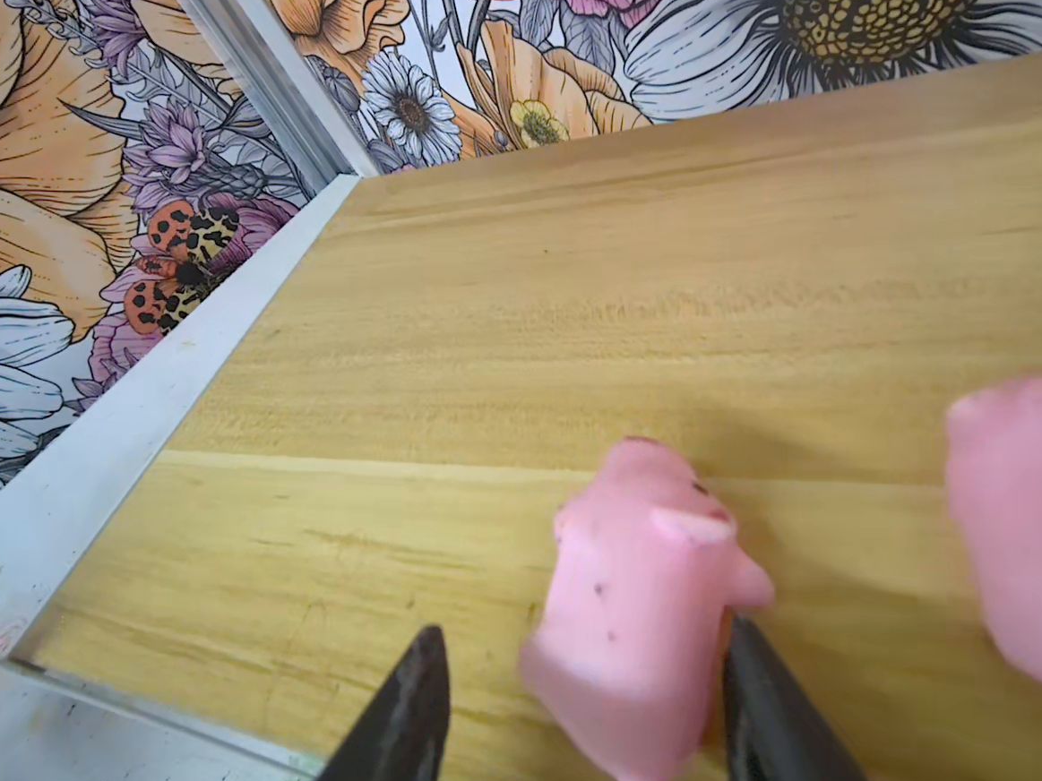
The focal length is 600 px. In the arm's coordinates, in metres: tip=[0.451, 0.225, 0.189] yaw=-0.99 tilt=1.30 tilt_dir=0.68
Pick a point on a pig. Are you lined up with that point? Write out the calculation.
Pig: at (627, 583)
Where the gripper would land if it went straight down: (578, 658)
Gap right in the image: about 0.012 m
Gap up in the image: about 0.004 m
Image right, in the arm's axes = (cos(yaw), sin(yaw)) = (cos(-0.99), sin(-0.99)) = (0.549, -0.836)
Image up, in the arm's axes = (-sin(yaw), cos(yaw)) = (0.836, 0.549)
Move = gap right * image right + gap up * image up = 0.012 * (0.549, -0.836) + 0.004 * (0.836, 0.549) = (0.010, -0.008) m
Target = tip + move = (0.451, 0.225) + (0.010, -0.008) = (0.461, 0.217) m
Distance to move = sqrt(0.010^2 + (-0.008)^2) = 0.013 m
Lined up (within 0.02 m)? 0.013 < 0.02, so yes
